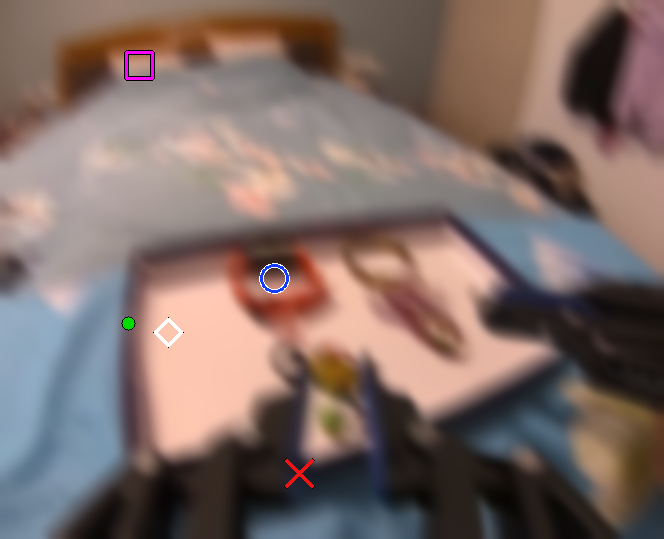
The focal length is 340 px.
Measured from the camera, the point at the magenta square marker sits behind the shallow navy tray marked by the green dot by 1.225m.
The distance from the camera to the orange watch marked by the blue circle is 0.271m.
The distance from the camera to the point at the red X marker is 0.075m.
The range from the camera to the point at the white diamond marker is 0.216m.
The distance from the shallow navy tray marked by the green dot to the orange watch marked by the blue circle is 0.121m.
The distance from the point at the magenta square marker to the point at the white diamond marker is 1.921m.
